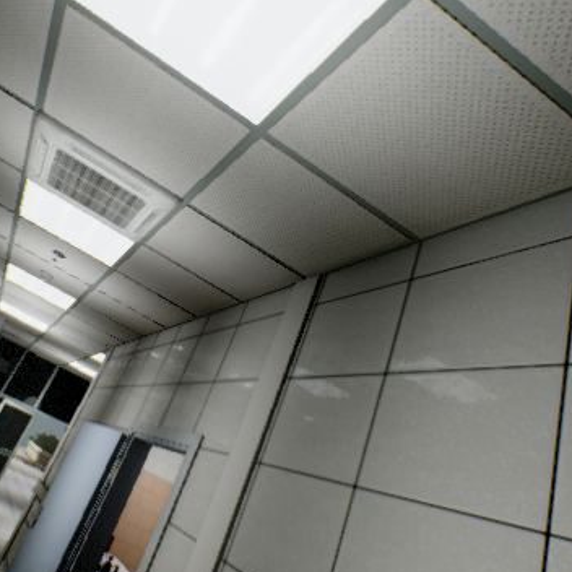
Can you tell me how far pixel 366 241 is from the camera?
2.85m

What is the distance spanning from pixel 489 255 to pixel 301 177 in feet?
2.94

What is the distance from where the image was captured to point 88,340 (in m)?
8.75

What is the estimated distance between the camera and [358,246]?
292 cm

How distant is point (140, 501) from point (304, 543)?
676cm

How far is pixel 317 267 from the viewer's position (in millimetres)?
3318

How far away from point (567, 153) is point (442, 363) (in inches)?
34.9

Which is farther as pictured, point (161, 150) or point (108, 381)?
point (108, 381)

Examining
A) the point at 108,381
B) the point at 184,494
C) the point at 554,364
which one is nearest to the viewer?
the point at 554,364

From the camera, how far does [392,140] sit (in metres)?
2.10

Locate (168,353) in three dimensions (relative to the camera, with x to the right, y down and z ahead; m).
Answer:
(-1.28, 0.70, 5.54)

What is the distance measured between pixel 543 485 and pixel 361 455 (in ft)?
2.62

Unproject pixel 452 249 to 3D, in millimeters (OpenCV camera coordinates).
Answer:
(740, -181, 2473)

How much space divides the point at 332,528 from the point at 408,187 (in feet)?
4.74

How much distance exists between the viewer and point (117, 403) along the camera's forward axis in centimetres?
627

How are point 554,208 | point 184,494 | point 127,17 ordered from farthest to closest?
point 184,494 → point 554,208 → point 127,17

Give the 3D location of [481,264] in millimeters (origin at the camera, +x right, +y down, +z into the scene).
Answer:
(792, -106, 2270)

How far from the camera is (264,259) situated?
3484 millimetres

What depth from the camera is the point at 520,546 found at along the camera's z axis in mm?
1600

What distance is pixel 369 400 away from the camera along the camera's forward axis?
2.43m

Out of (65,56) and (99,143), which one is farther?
(99,143)

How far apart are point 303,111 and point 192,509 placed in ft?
8.14

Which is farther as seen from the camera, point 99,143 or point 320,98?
point 99,143
